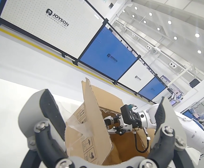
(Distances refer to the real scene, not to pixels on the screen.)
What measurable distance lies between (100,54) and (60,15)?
1148 millimetres

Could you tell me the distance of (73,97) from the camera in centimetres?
177.5

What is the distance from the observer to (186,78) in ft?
19.371

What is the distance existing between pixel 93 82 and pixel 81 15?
1361 millimetres

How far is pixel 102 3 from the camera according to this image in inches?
242.99

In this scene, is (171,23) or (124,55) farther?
(171,23)

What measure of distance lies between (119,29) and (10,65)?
6.591 meters

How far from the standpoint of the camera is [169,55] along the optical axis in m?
6.543

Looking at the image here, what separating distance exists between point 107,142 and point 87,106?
0.558ft

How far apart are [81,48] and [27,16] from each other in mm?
1089

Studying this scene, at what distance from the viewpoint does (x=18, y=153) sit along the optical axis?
1.019 feet

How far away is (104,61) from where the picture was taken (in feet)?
9.858

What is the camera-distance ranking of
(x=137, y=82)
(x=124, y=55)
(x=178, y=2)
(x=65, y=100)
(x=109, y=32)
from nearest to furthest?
1. (x=65, y=100)
2. (x=109, y=32)
3. (x=124, y=55)
4. (x=137, y=82)
5. (x=178, y=2)

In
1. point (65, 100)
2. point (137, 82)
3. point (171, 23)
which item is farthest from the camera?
point (171, 23)

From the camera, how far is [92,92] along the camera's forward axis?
0.313 metres

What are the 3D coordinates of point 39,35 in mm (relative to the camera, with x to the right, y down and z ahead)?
(-1153, -887, 2136)

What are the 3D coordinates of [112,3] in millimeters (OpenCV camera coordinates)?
(566, -4359, 6210)

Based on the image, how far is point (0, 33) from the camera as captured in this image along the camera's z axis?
1692 millimetres

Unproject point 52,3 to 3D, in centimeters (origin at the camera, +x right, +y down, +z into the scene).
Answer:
(-82.0, -132.6, 190.5)

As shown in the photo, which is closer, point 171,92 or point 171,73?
point 171,92

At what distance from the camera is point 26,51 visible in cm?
181.2

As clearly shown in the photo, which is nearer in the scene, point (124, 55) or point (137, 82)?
point (124, 55)

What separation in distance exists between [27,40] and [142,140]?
2.394 metres
